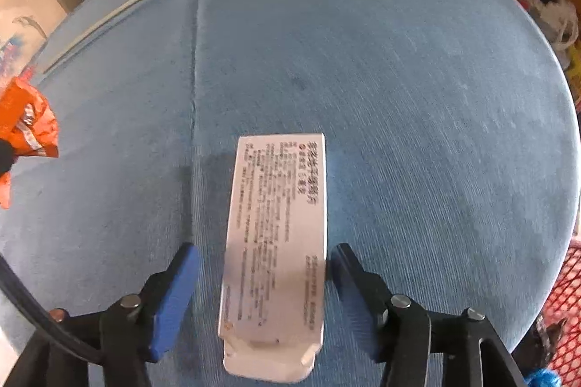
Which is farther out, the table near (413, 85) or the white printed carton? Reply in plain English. The table is deeper.
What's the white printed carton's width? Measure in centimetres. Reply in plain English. Maybe 4.3 centimeters.
